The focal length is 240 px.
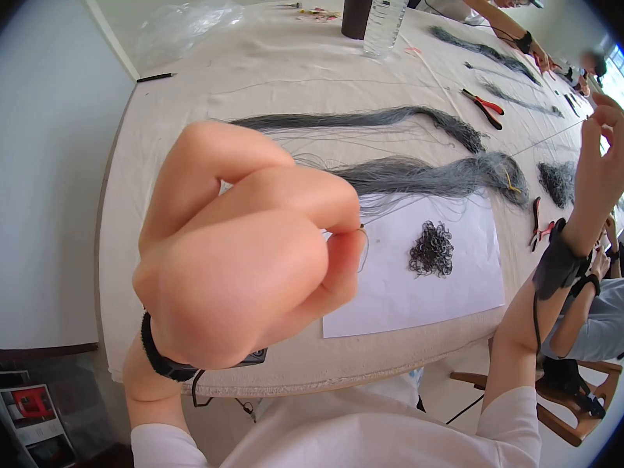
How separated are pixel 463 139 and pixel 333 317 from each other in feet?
1.236

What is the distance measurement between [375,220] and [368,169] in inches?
2.88

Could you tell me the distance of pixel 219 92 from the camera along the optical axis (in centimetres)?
35.4

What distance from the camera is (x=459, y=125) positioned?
0.353m

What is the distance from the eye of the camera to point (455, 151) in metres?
0.344

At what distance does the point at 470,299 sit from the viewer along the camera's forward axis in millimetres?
283

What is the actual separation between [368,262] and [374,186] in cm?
10.2

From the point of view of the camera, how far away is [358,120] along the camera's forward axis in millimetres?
343

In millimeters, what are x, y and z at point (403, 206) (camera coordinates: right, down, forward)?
(126, -38, 310)

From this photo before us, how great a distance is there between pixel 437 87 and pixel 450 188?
25.4cm

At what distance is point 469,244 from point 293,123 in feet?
1.073

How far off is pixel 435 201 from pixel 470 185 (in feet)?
0.278

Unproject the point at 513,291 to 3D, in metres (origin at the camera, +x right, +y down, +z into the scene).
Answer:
(0.342, 0.096, 0.286)

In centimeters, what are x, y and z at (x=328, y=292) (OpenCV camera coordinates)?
(0.6, 2.3, 9.3)

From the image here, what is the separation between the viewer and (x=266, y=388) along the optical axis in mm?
248

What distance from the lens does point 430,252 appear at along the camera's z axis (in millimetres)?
290

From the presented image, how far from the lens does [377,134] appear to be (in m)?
0.341

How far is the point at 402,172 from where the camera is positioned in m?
0.320
